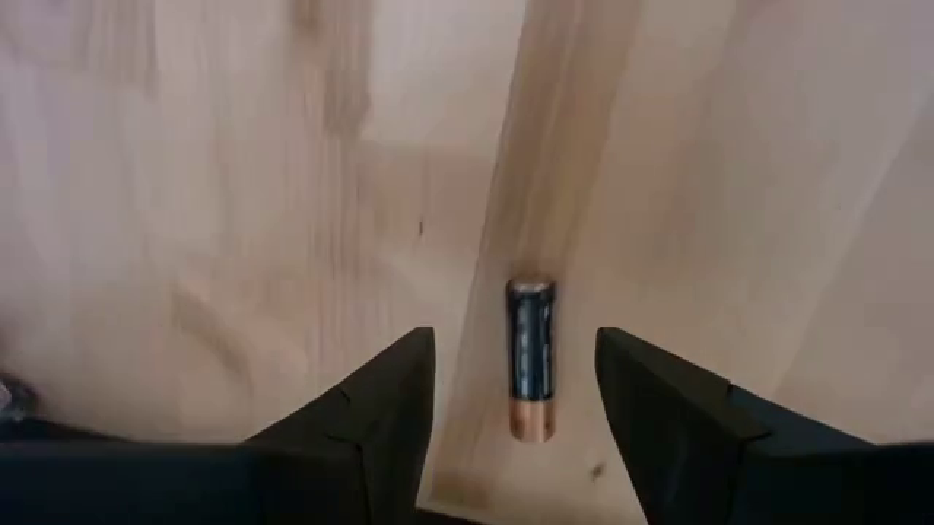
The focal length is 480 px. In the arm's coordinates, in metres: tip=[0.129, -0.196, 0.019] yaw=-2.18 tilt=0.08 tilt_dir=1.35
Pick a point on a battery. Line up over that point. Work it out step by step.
Battery: pixel (530, 290)
Spot straight below the gripper: (513, 305)
Offset right in the picture ~ 0.005 m
Offset up in the picture ~ 0.003 m
Picture right, in the arm's axes = (cos(yaw), sin(yaw)) = (cos(-2.18), sin(-2.18)) = (-0.572, -0.820)
Picture up, in the arm's axes = (-sin(yaw), cos(yaw)) = (0.820, -0.572)
Move = offset right * picture right + offset up * picture up = 0.005 * (-0.572, -0.820) + 0.003 * (0.820, -0.572) = (0.000, -0.006) m
New position = tip + move = (0.129, -0.196) + (0.000, -0.006) = (0.129, -0.202) m
Length of the move = sqrt(0.000**2 + (-0.006)**2) = 0.006 m
Lined up before the move (within 0.02 m)? 0.006 < 0.02, so yes
